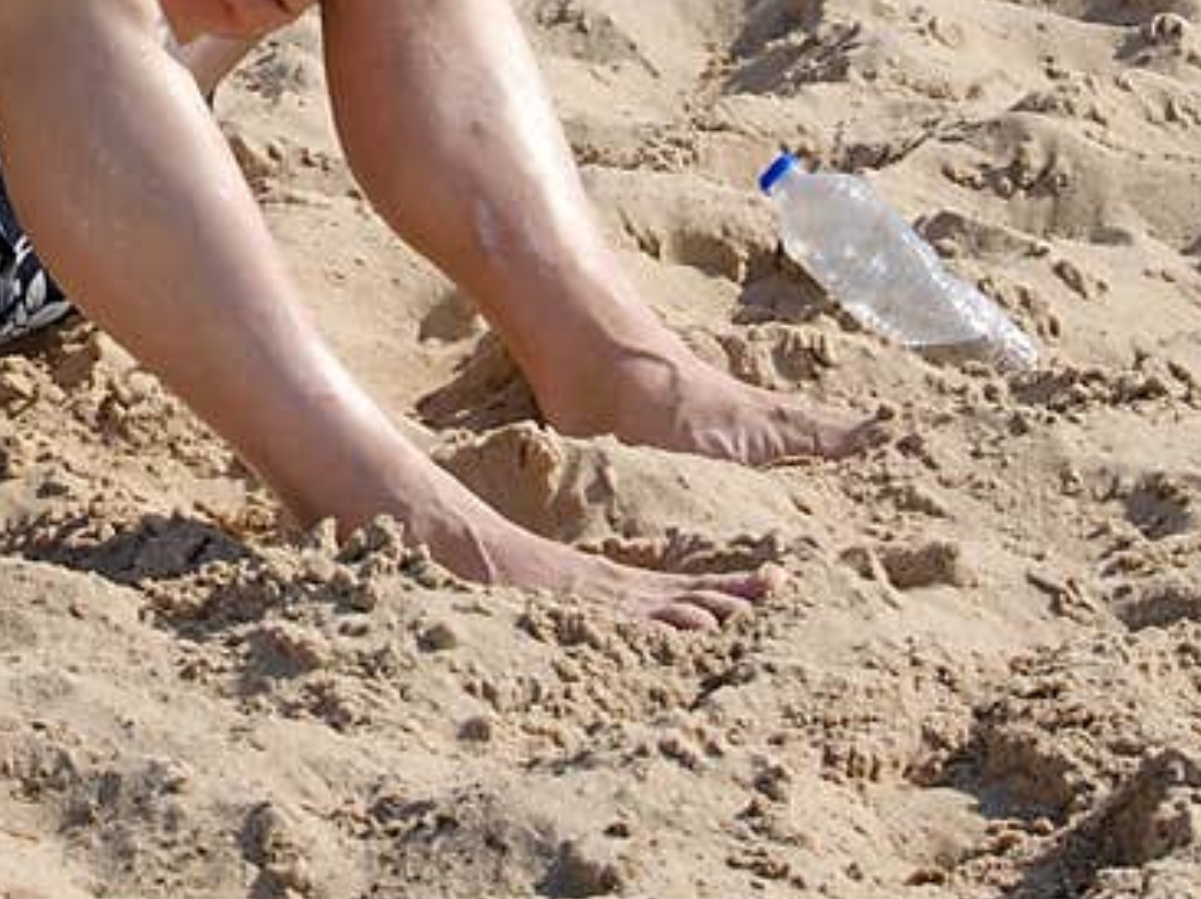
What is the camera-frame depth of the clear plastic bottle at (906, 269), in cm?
420.7
